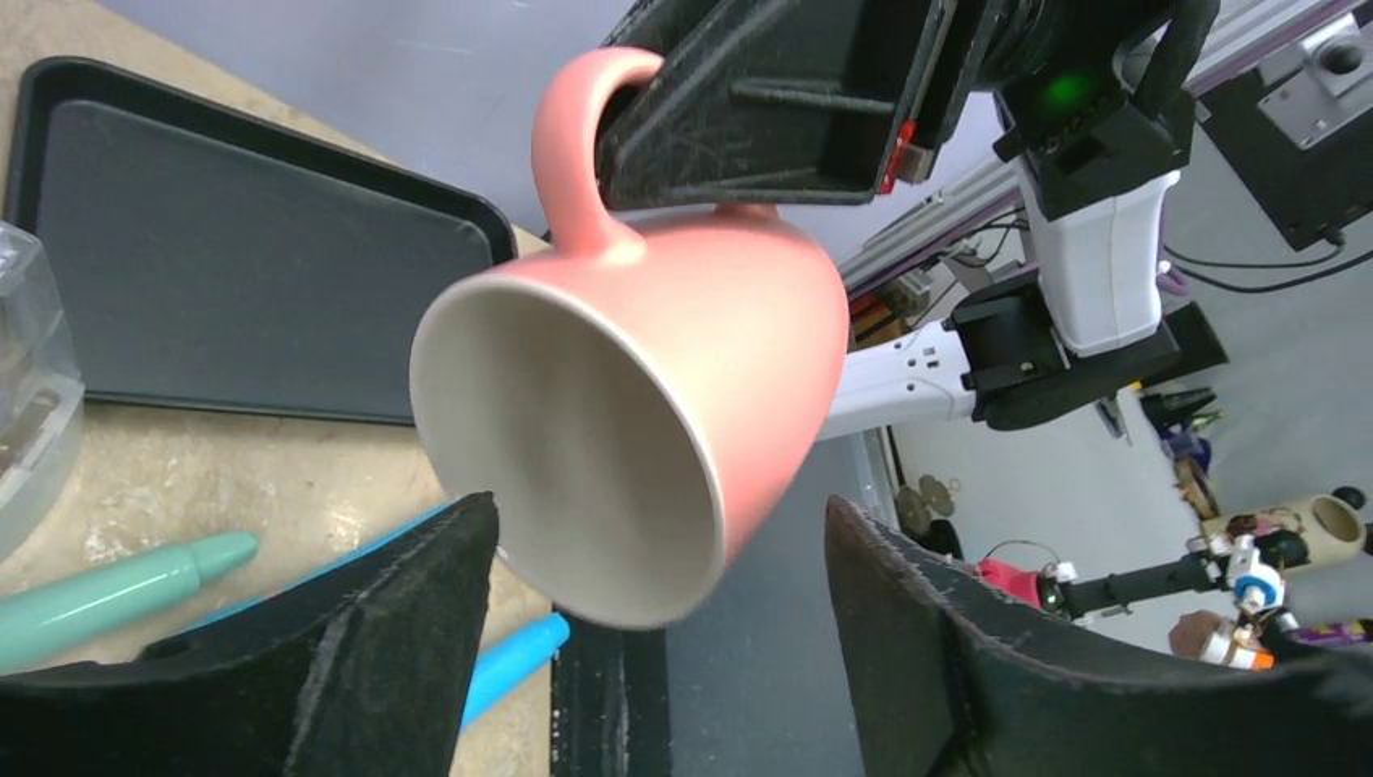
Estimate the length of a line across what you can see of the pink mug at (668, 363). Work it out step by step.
Actual size ≈ 7.3 cm
Edge pixels: (496, 269), (811, 441)
Size in pixels = √((811 - 496)² + (441 - 269)²) = 359 px
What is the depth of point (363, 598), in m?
0.088
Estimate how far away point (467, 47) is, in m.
0.580
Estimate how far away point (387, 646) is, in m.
0.090
